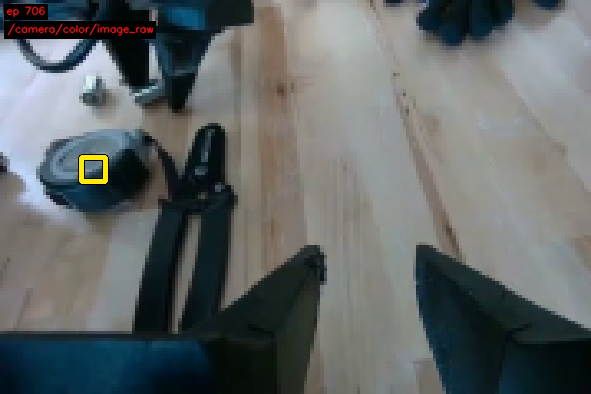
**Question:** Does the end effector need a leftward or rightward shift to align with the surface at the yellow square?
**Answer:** Left

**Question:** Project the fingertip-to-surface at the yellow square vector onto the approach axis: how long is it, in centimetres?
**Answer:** 12.2 cm

